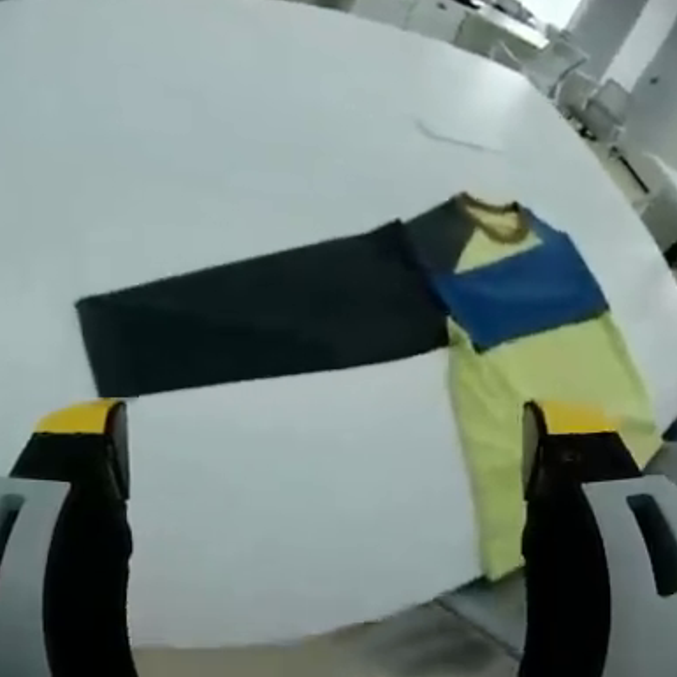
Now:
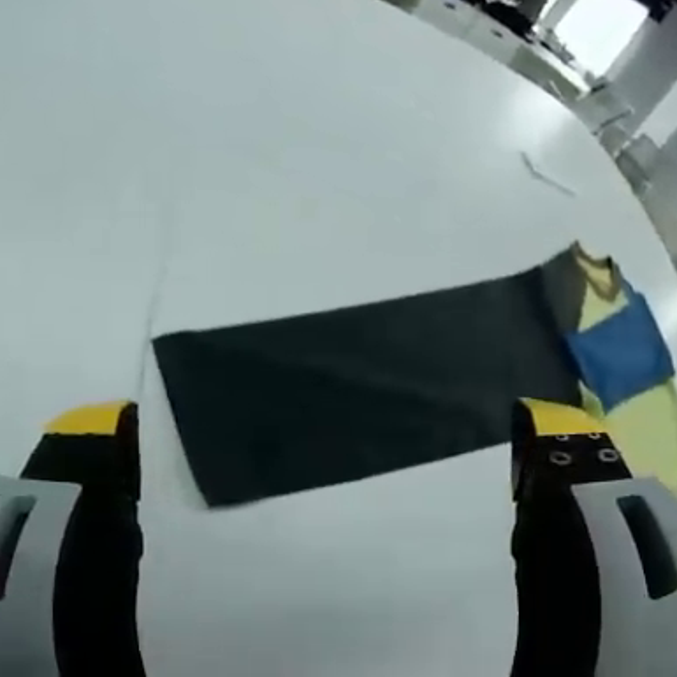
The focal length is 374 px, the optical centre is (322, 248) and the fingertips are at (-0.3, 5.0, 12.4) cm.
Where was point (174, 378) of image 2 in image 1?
[91, 333]
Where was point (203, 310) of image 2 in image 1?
[113, 274]
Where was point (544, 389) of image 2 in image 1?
[419, 327]
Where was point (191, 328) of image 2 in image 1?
[102, 292]
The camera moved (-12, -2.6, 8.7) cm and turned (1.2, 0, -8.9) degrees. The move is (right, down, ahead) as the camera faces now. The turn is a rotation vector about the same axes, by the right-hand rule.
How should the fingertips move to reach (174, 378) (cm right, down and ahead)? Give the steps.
In image 1: (91, 333)
Lens distortion: too large to triangulate
Depth ≈ 15.9 cm
Right of the camera ≈ -7.0 cm
Down from the camera ≈ 6.2 cm
From the fingertips = (right, down, depth) − fingertips = (-7.0, 6.2, 15.9) − (-0.3, 5.0, 12.4) = (-6.7, 1.2, 3.5) cm
Between the fingers? no
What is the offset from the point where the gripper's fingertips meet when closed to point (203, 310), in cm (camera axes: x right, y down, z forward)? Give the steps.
In image 1: (113, 274)
Lens distortion: too large to triangulate
Depth ≈ 18.7 cm
Right of the camera ≈ -6.3 cm
Down from the camera ≈ 3.3 cm
From the fingertips = (right, down, depth) − fingertips = (-6.3, 3.3, 18.7) − (-0.3, 5.0, 12.4) = (-6.0, -1.7, 6.3) cm
Between the fingers? no
